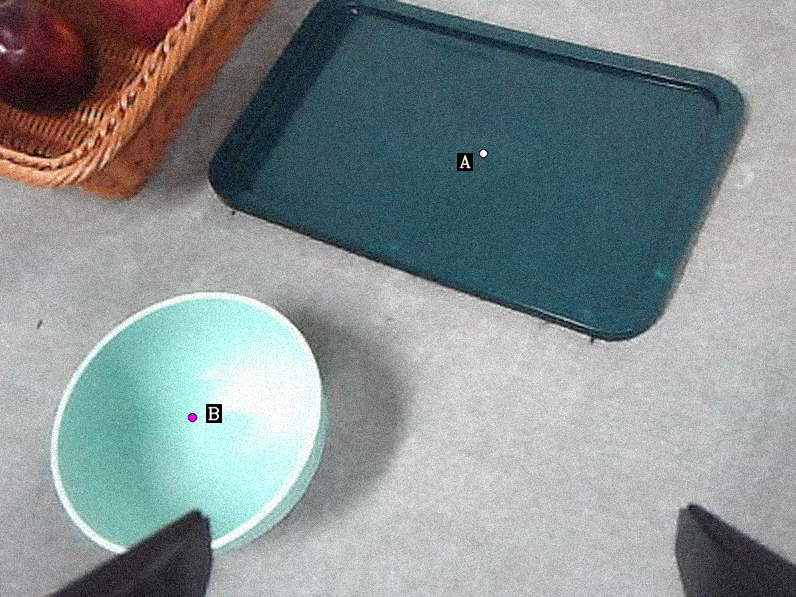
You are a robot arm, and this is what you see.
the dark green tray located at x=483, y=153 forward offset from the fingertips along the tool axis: 340 mm
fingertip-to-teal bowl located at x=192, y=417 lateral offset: left by 126 mm
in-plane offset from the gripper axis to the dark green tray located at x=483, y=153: right by 22 mm; up by 11 mm
